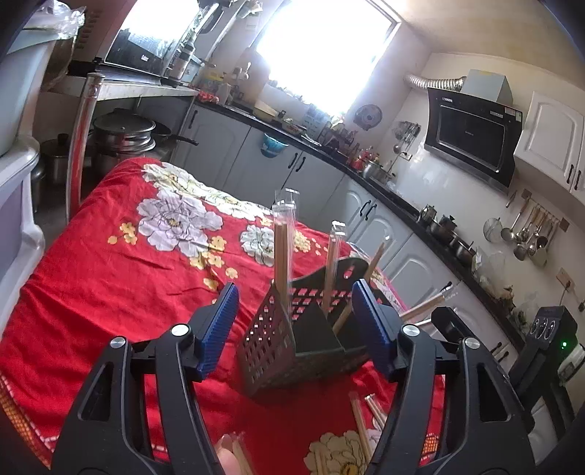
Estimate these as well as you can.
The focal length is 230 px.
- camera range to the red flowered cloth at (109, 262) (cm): 23
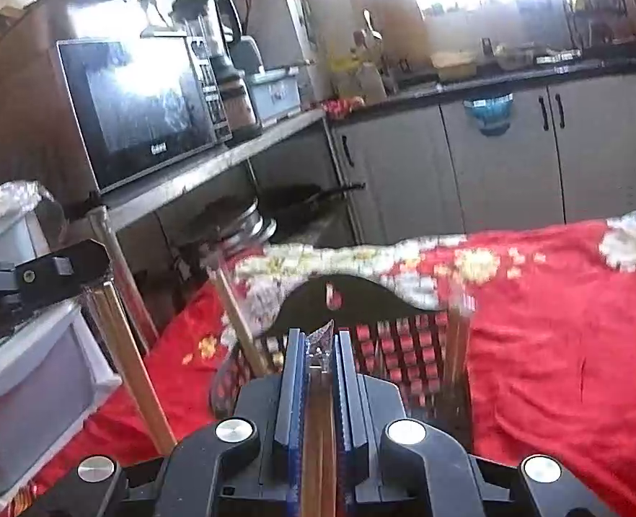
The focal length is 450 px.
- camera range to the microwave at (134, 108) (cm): 71
